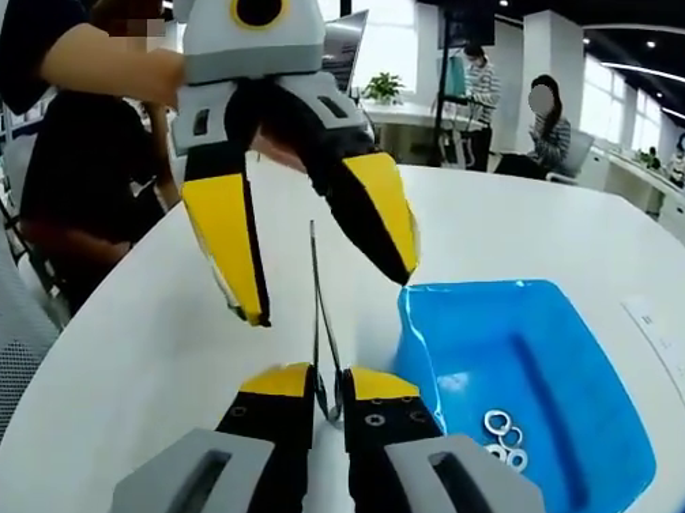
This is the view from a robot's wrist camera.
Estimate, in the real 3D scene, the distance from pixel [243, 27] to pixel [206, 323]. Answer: Straight-line distance, pixel [243, 27] to pixel [206, 323]: 19.9 cm.
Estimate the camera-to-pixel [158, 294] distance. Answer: Relative to the camera, pixel [158, 294] sits at a depth of 21.9 cm.
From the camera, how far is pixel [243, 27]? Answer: The estimated depth of pixel [243, 27] from the camera is 10.0 cm.
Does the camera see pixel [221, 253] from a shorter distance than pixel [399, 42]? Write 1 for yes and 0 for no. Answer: 1
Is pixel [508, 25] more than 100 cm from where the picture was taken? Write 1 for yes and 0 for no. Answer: 1
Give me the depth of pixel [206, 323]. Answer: Measured from the camera, pixel [206, 323] is 20.0 cm away.
